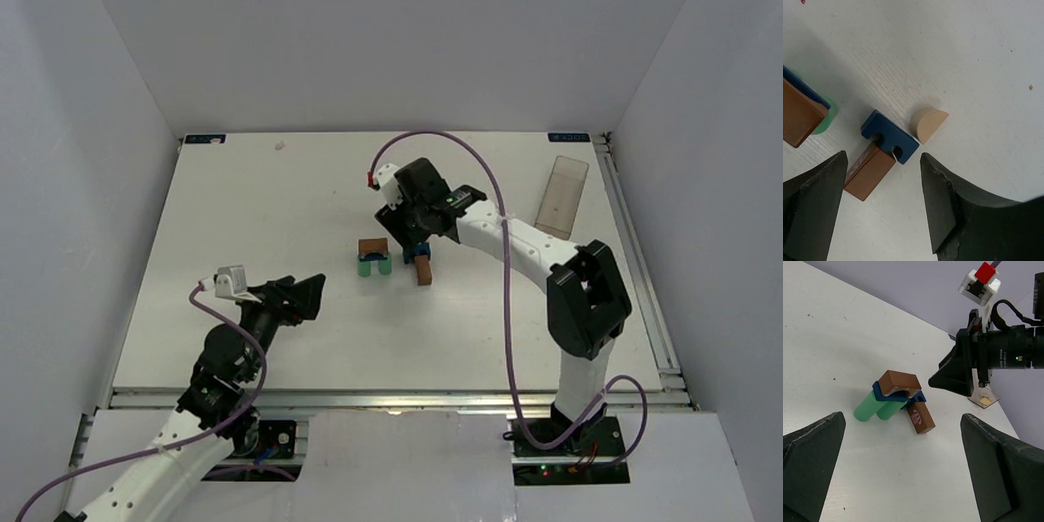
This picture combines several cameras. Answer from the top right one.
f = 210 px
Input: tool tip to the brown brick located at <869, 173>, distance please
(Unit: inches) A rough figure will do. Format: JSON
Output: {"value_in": 3}
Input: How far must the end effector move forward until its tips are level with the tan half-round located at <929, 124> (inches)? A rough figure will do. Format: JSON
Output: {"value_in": 3}
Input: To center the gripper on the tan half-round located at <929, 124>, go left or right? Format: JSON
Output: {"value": "right"}
